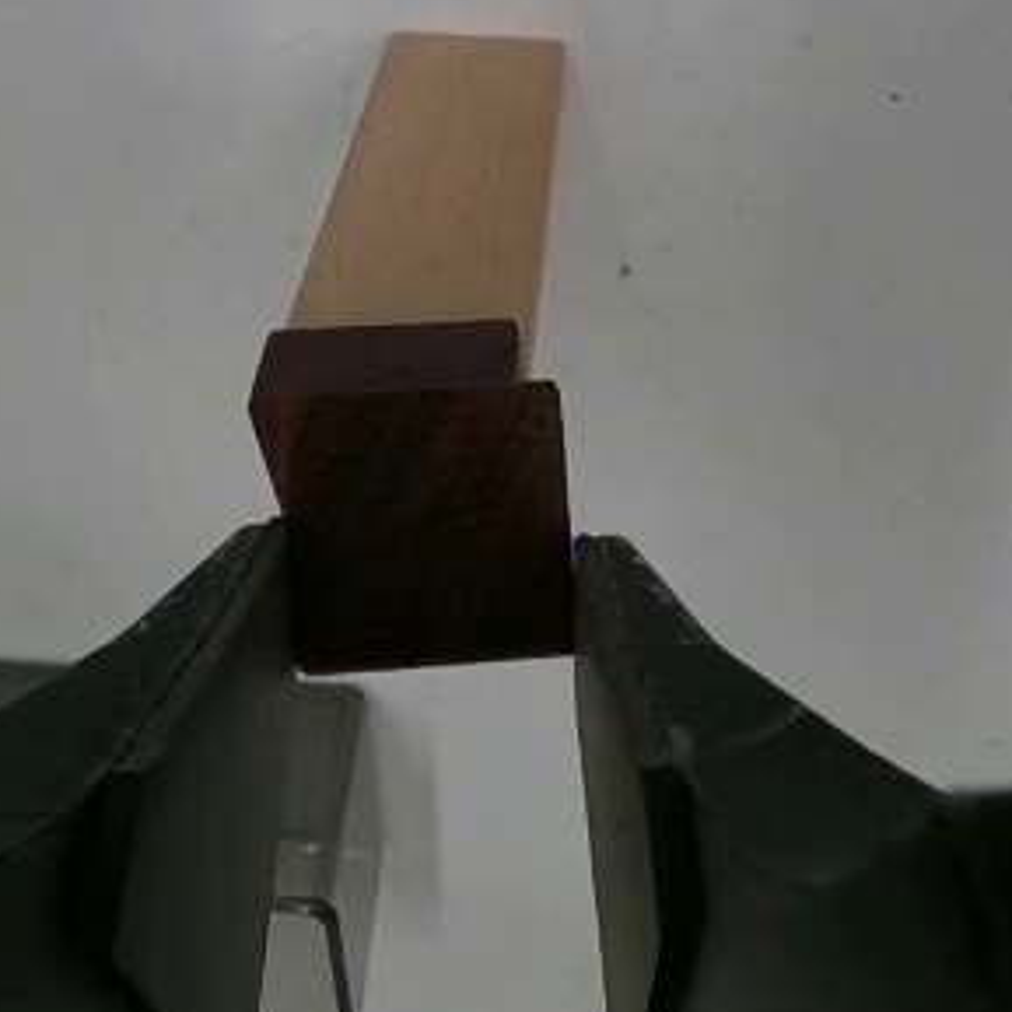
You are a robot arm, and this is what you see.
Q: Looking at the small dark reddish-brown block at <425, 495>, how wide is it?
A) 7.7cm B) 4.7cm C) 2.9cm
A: C
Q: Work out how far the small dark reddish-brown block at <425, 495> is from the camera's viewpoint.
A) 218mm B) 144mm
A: B
